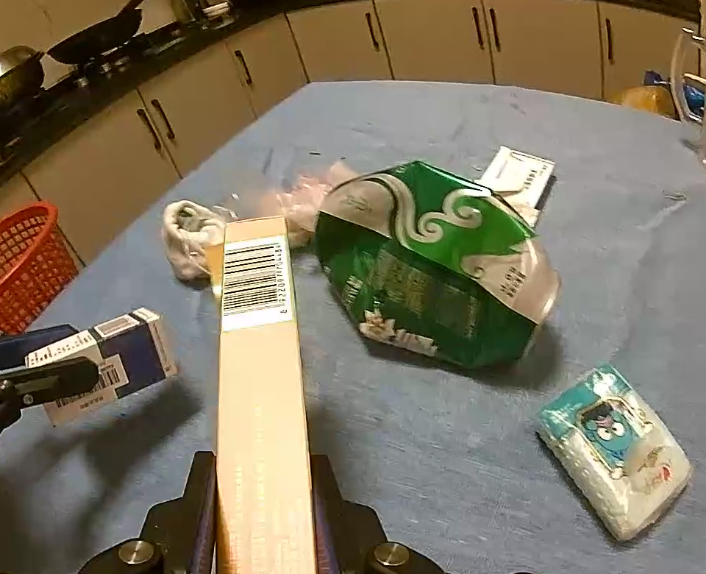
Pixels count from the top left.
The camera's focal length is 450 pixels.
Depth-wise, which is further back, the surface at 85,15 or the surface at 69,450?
The more distant is the surface at 85,15.
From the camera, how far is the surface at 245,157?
The depth is 49.6 centimeters.
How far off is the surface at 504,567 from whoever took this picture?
Roughly 16.0 centimeters from the viewpoint.
